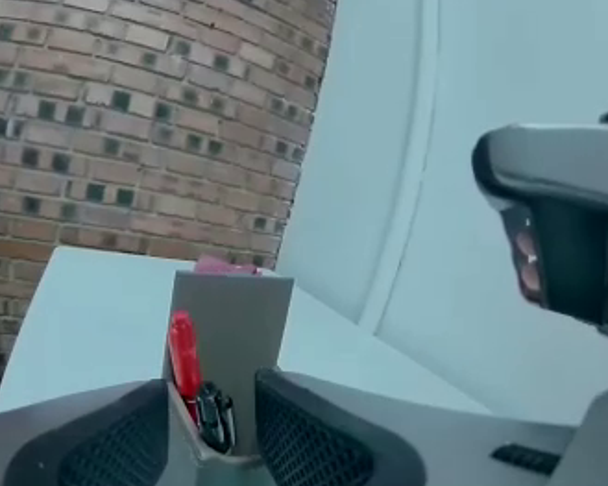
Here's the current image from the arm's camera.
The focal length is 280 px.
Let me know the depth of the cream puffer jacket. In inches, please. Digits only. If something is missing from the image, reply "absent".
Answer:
absent
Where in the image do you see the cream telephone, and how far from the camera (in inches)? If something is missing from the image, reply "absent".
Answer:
absent
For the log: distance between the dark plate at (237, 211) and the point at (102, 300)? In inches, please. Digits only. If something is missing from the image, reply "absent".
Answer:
absent
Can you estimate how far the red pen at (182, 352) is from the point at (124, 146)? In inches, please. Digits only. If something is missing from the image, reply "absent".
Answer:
25.7
